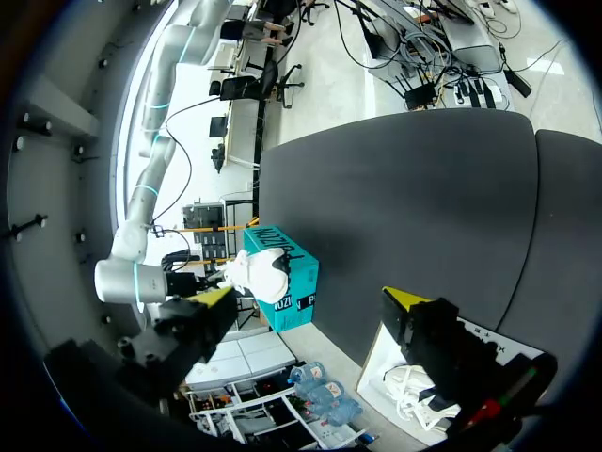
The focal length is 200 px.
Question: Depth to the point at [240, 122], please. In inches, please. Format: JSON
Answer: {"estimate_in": 119.6}

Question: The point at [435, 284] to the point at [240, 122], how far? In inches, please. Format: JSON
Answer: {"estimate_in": 140.9}

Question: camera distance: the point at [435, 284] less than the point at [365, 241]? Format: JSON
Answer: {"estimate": true}

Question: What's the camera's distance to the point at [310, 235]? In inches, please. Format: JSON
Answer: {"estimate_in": 27.2}

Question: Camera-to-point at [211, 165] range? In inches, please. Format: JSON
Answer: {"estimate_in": 113.4}

